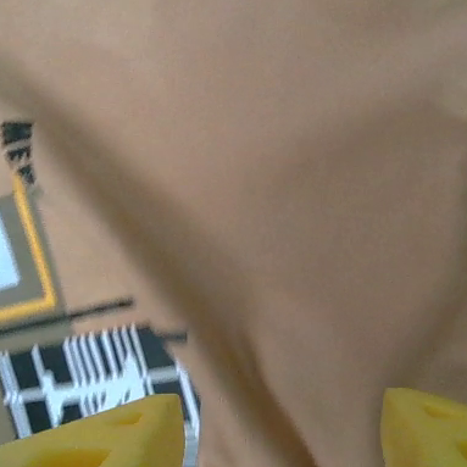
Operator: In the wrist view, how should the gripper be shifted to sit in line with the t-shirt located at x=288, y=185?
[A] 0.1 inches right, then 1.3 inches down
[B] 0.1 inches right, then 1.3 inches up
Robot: [B]
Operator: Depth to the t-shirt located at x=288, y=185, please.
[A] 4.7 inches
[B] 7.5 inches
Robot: [A]
